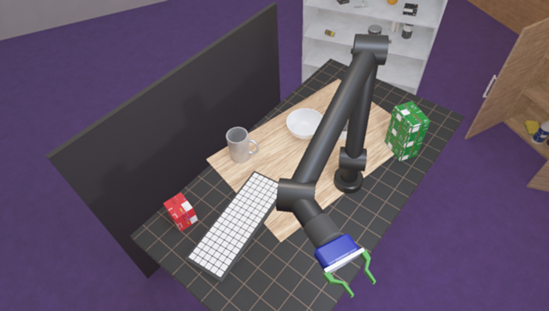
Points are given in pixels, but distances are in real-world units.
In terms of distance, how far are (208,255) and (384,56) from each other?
0.701m

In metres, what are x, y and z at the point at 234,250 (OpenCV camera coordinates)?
(-0.113, 0.269, 1.054)

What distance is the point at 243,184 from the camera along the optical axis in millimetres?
1199

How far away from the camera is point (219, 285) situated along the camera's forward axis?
101.2 centimetres

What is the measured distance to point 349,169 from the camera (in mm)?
1097

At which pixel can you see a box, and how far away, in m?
[180,211], 1.076 m

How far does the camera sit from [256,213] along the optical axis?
1127 millimetres

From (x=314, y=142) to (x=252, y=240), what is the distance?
43.3cm

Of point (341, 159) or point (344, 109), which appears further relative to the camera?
point (341, 159)

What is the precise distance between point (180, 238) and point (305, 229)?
52.8 centimetres

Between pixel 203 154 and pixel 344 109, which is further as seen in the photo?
pixel 203 154

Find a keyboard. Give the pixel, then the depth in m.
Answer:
(235, 227), 1.099 m

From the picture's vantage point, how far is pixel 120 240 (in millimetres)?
1566

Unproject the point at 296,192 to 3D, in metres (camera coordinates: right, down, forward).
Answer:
(0.043, 0.074, 0.740)

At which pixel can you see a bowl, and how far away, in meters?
(303, 122), 1.369 meters

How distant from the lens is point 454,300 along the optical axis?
1.758 meters

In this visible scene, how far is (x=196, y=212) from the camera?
115.9 cm

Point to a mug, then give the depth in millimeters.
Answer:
(240, 148), 1211 millimeters

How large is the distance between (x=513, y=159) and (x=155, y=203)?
6.834 ft

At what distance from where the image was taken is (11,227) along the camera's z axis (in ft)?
6.906
